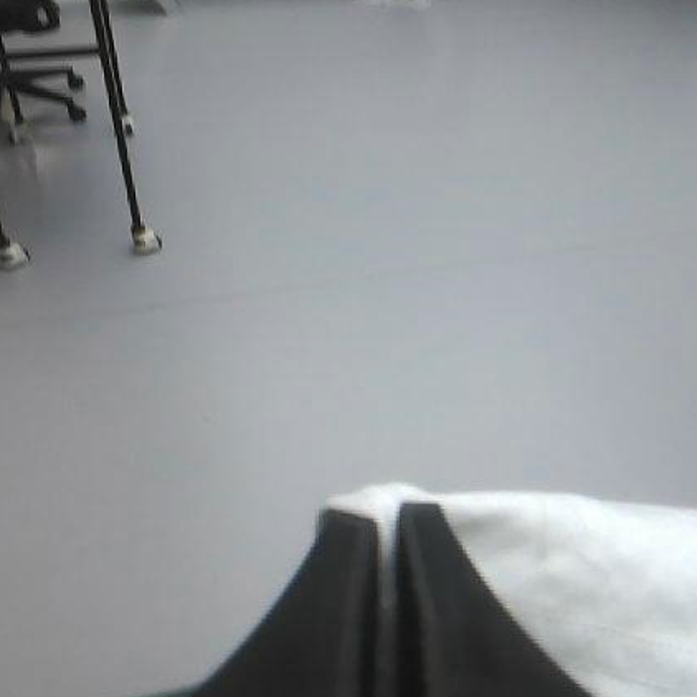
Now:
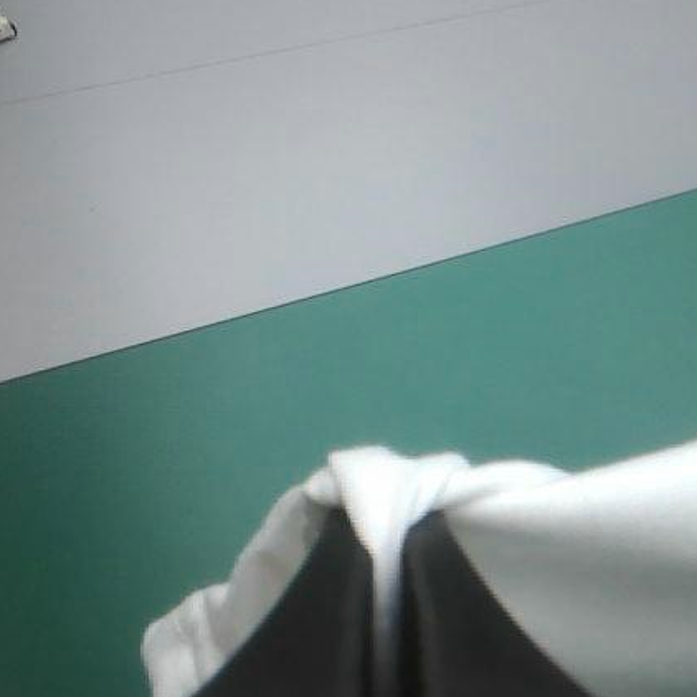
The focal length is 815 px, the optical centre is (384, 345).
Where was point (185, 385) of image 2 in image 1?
out of view
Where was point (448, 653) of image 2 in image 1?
on the gripper
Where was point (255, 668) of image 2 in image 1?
on the gripper
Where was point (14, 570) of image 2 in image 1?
out of view
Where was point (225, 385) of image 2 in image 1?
out of view
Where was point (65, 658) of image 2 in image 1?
out of view
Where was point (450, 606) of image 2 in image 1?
on the gripper
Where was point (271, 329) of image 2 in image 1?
hidden
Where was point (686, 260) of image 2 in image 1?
out of view
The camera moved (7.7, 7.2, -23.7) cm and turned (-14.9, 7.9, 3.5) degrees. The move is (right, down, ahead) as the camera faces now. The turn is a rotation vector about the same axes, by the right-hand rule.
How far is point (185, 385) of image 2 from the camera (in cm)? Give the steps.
In image 1: out of view, so can't triangulate
Depth by eye ≈ 63.2 cm
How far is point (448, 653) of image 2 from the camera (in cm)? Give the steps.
In image 1: it moves with the camera, so can't triangulate
Depth by eye ≈ 7.8 cm
